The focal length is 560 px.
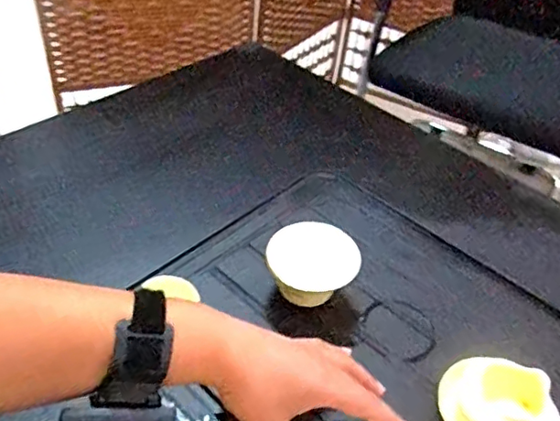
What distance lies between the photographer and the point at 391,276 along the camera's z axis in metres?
0.610

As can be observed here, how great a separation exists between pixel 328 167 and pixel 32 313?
0.459 m

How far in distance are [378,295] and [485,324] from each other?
111 mm

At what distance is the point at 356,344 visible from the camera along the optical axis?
543mm

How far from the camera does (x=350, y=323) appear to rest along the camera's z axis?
0.565 meters

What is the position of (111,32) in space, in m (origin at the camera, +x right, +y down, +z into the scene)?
(-0.374, -0.395, 1.235)

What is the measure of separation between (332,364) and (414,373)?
151mm

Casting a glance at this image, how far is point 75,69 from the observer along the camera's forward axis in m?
1.264

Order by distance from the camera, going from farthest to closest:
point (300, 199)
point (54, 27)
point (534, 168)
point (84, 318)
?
point (534, 168) > point (54, 27) > point (300, 199) > point (84, 318)

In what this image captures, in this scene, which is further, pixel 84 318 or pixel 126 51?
pixel 126 51

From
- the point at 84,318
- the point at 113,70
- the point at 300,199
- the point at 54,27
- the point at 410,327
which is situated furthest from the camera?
the point at 113,70

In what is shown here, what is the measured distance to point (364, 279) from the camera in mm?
604

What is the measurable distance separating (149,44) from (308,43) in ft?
1.760

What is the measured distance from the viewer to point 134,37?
4.136 ft

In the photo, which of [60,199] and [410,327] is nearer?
[410,327]

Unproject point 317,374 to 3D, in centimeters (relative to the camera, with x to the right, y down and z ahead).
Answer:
(2.7, 11.7, 39.6)

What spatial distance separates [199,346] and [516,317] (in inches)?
14.59

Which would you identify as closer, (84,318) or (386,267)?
(84,318)

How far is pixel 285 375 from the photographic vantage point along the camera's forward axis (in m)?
0.382

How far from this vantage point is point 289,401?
0.386 m

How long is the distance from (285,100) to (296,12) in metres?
0.778

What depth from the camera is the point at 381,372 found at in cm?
52.4

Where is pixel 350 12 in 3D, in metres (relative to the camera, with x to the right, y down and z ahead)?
(0.219, -0.620, 1.744)
